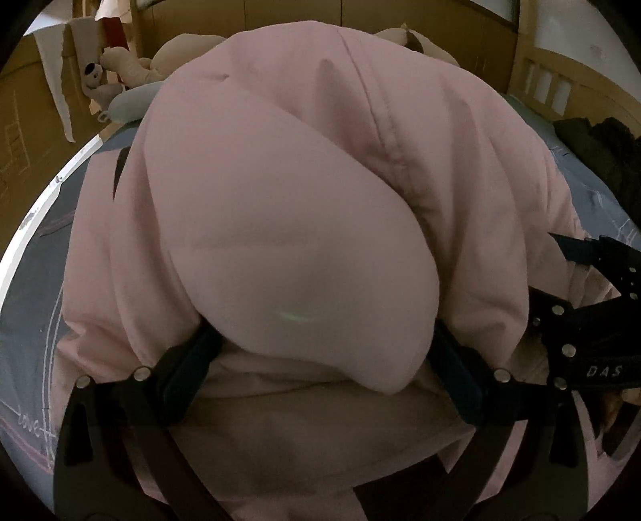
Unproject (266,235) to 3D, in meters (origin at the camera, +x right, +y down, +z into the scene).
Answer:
(-0.016, -0.006, 0.076)

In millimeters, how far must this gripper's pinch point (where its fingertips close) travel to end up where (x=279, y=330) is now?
50

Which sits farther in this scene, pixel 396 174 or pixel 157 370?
pixel 396 174

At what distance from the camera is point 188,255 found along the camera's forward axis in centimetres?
8.2

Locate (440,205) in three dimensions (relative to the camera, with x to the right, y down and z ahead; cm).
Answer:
(4.9, -2.0, 8.8)

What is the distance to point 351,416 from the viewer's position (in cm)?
8.7

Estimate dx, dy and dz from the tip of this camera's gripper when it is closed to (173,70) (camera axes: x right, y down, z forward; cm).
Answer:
(-40.7, -55.7, 32.9)

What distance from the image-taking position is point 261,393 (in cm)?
9.4

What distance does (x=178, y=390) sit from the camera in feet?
0.23

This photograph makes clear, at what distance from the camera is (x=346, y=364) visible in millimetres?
86

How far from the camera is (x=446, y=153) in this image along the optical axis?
3.29 inches

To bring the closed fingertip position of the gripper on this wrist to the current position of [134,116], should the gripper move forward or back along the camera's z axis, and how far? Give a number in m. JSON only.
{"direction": "forward", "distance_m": 0.315}

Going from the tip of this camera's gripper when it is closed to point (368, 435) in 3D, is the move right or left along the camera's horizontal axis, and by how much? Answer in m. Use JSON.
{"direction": "right", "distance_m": 0.021}

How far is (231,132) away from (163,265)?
0.195 feet

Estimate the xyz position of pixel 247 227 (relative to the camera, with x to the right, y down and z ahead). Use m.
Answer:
(-0.022, -0.009, 0.076)

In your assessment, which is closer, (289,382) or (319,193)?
(319,193)

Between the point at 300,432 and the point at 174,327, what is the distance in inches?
2.69

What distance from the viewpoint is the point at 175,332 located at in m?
0.09

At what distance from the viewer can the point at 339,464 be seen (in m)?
0.07

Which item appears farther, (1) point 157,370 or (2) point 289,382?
(2) point 289,382

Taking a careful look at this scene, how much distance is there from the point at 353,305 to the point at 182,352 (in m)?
0.07

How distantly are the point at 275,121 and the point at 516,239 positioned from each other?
0.10m

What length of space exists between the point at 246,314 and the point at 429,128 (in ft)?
0.33

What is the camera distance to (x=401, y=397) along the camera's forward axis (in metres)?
0.09

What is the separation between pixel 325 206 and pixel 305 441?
0.298 ft
